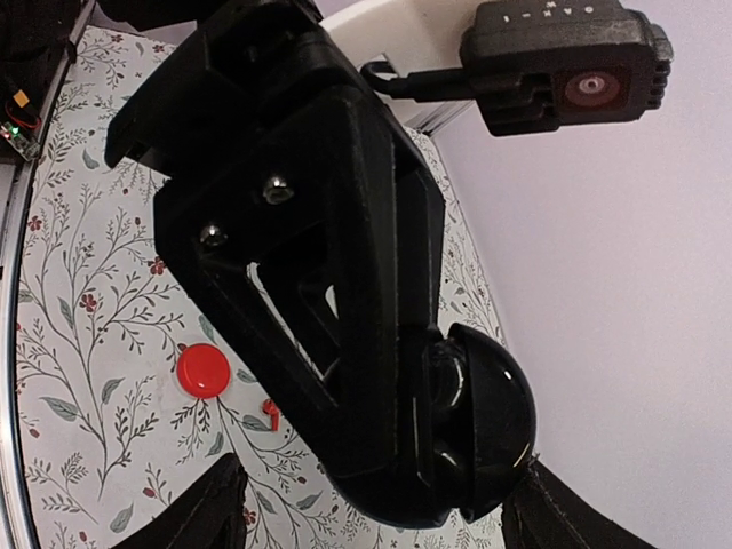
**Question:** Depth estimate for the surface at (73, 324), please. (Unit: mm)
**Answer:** 260 mm.

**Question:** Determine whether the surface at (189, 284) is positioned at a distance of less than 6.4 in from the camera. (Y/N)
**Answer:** Y.

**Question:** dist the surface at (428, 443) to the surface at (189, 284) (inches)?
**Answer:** 2.6 in.

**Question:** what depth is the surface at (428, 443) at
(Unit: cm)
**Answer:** 7.4 cm.

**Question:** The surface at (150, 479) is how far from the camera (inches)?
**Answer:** 9.9 in.

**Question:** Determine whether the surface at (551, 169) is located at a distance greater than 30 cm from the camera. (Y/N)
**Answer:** Y.

